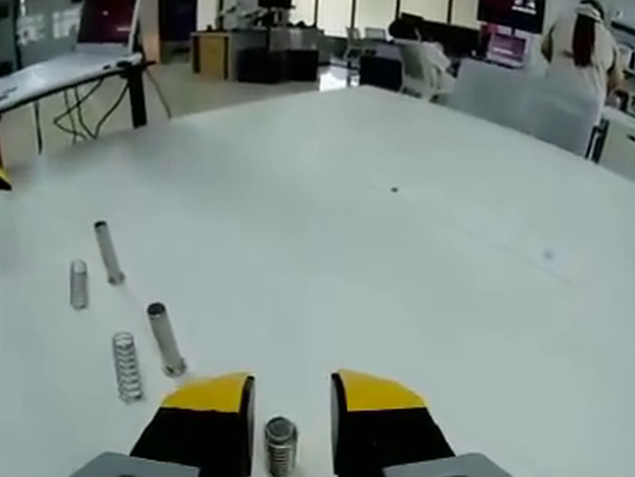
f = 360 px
### When you look at this picture and think about how far things are from the camera, which would you say is nearer, the point at (x=77, y=346) or the point at (x=370, y=94)?
The nearer one is the point at (x=77, y=346).

### For this image, determine the depth of the point at (x=322, y=101). Roughly is fine.
Maybe 35 inches.

### Please tell me the depth of the point at (x=130, y=341) as seen from the camera. Roughly is fine.
I'd estimate 9 inches.

### The point at (x=400, y=143) or the point at (x=210, y=169): which one is nearer the camera?
The point at (x=210, y=169) sits closer.

